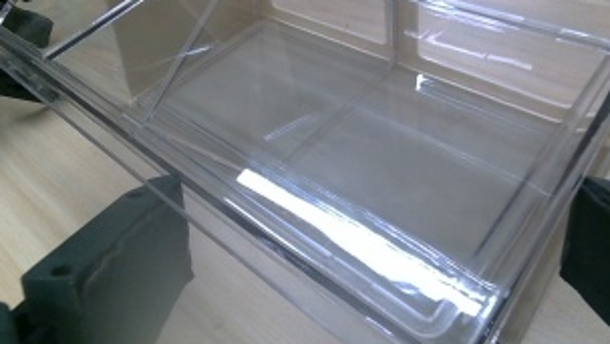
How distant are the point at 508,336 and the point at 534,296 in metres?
0.02

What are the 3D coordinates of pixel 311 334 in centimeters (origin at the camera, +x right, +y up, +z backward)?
(0.3, -6.6, -17.9)

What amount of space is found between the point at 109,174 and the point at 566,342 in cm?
24.7

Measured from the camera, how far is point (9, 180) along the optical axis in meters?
0.28

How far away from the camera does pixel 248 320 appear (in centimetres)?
18.9

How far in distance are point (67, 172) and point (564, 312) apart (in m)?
0.27

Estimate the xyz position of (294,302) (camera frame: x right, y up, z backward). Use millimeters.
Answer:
(-4, -52, -176)

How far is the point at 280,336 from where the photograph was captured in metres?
0.18

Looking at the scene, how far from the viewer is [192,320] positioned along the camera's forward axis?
19.4 centimetres

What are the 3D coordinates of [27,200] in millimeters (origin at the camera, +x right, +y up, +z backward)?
(-160, -16, -264)

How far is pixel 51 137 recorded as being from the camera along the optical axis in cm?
29.9

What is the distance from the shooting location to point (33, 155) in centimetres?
29.0

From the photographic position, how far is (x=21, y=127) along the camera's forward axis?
0.31 m

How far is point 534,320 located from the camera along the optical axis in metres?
0.17

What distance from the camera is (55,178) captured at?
27.1 cm
